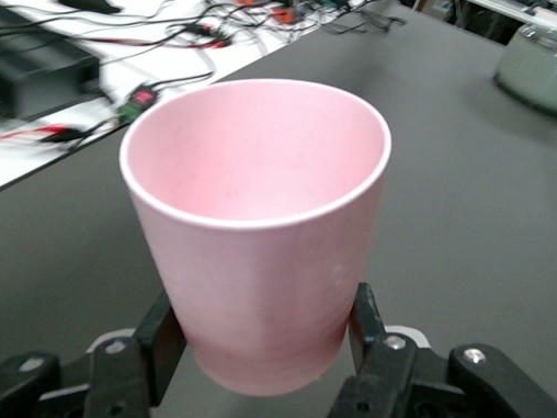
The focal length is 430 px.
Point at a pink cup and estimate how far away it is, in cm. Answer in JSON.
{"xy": [251, 176], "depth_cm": 14.8}
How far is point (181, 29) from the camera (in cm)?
82.7
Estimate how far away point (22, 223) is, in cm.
37.1
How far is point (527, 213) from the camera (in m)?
0.614
